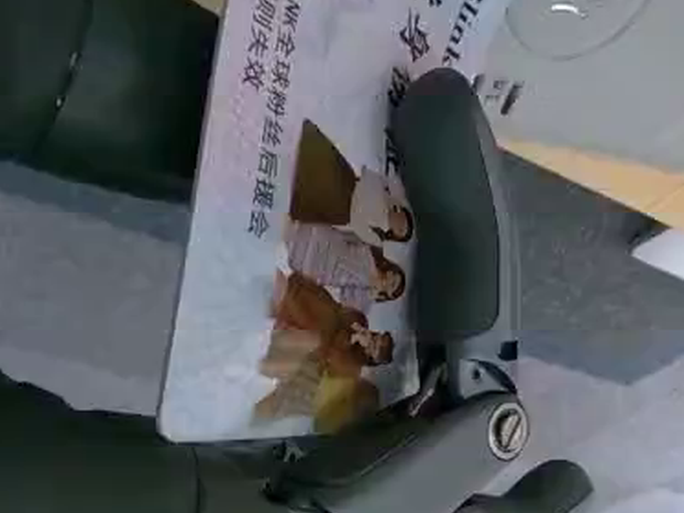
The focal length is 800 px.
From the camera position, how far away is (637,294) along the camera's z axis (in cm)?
142.9

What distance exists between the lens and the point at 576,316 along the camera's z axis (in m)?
1.499

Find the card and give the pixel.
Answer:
(336,141)

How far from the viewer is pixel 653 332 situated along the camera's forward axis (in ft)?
5.031

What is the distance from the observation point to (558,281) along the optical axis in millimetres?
1417
